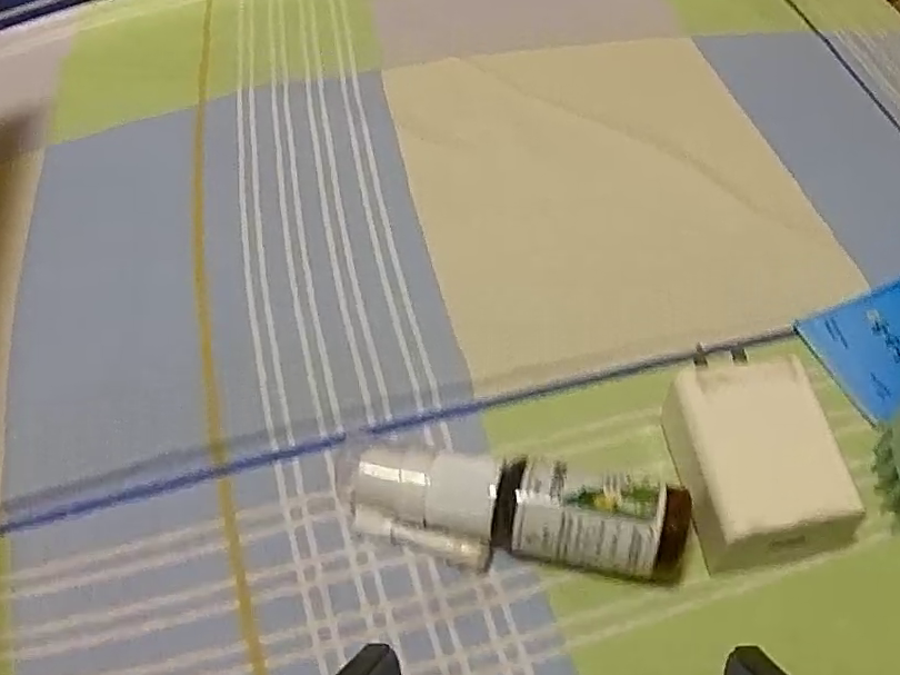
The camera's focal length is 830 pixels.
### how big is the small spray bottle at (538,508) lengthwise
8.4 centimeters.

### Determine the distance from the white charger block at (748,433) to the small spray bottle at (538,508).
5.9 centimeters.

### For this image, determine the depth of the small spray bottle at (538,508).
19.8 centimeters.

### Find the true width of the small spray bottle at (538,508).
2.4 centimeters.

